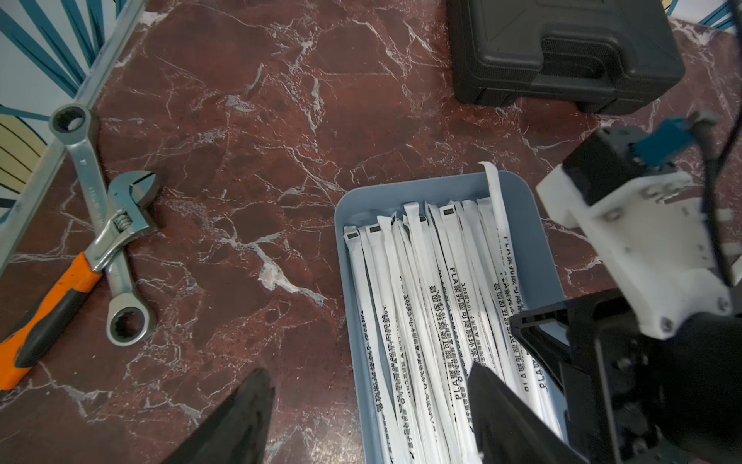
Query: Say whether the arm needs to shift left or right to align with the raised straw at <494, 189>.
Result: Right
Query: Give the up/down error between the gripper's forward axis and the raised straw at <494, 189>, measured in the wrist camera view.
Result: Up: 0.007 m
Query: The raised straw at <494, 189> is how far from the camera?
Result: 0.251 m
Query: Looking at this frame, should the TCP go left to align with the wrenches at <116, 224>? True or false?
Result: True
Query: distance from camera to the wrenches at <116, 224>?
Result: 0.228 m
